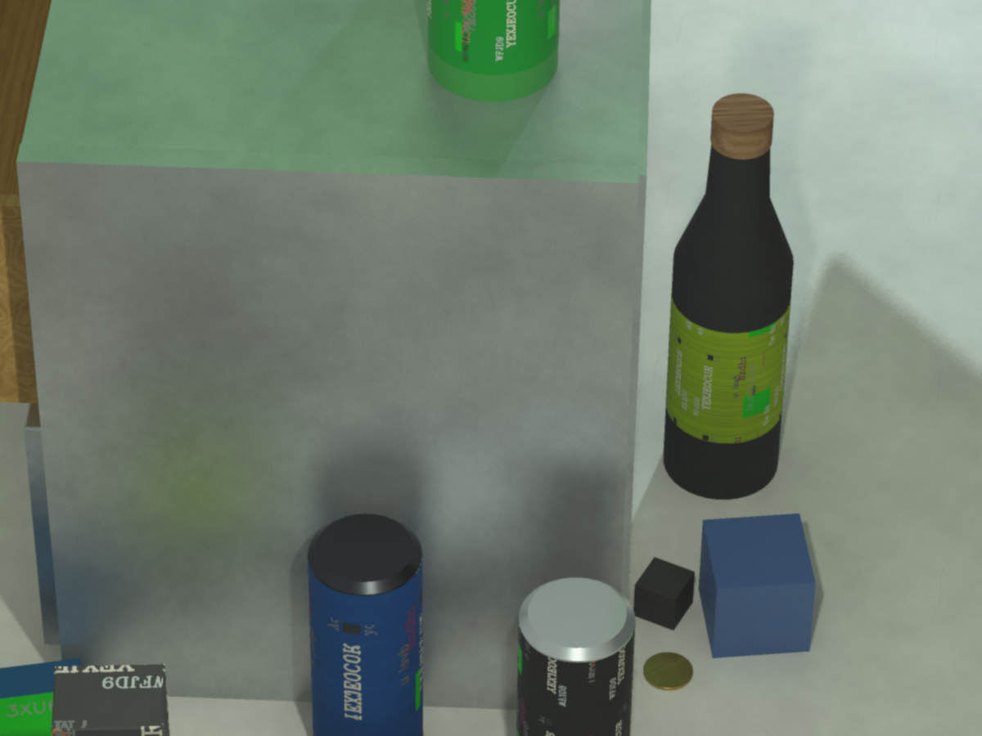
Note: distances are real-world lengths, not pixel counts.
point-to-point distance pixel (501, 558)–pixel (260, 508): 0.12m.
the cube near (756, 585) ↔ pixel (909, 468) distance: 0.17m.
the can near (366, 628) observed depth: 1.85m.
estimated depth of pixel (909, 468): 2.09m.
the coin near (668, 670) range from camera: 1.98m.
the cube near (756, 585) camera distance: 1.95m.
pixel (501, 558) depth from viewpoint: 1.89m.
